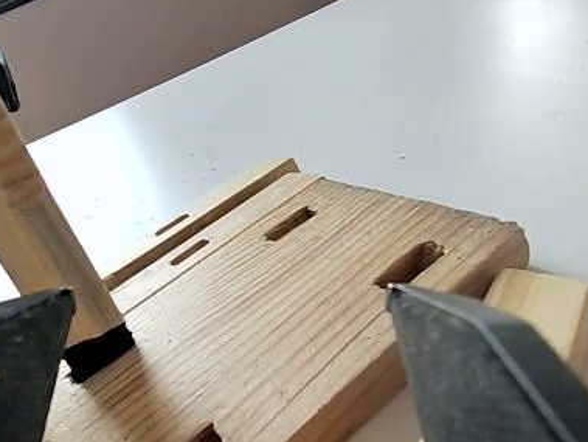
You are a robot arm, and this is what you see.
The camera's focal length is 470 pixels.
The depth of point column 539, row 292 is 18.8 cm.
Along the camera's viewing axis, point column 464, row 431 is 7.3 cm out.
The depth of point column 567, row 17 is 50.1 cm.
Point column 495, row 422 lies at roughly 6.5 cm from the camera.
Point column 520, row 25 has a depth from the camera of 52.6 cm.
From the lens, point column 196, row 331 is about 21.5 cm away.
